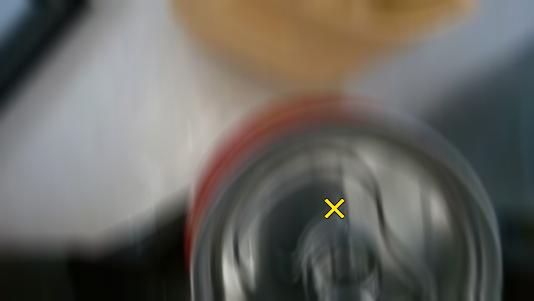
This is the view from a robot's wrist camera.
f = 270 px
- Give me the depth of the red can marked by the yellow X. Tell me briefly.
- About 62 millimetres.
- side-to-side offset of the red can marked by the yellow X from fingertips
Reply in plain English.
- 5 millimetres right to line up with the red can marked by the yellow X.
